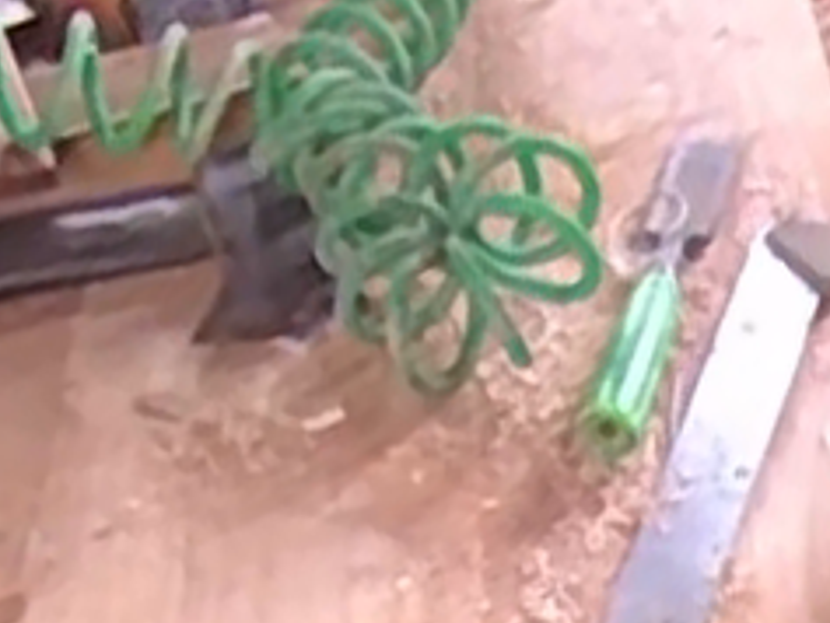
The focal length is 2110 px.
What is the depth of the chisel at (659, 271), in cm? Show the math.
Edges: (716, 134), (594, 444)
Real size ~ 14.2 cm
Size in the image = sqrt((716 - 594)**2 + (444 - 134)**2) = 333 px
Depth = focal length * real size / size in the image = 2110 * 14.2 / 333 = 90.0 cm
